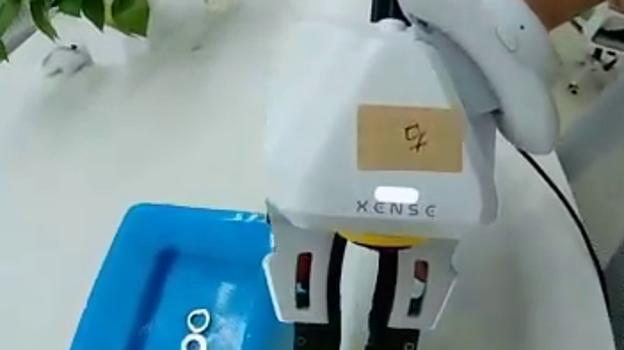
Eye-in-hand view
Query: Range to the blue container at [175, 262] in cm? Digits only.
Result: 26.8
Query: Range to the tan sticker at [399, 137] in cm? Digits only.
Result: 8.7
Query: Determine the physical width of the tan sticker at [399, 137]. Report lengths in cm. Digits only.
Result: 1.5
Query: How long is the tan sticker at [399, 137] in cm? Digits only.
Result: 2.5
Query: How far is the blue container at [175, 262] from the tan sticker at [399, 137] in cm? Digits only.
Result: 24.5
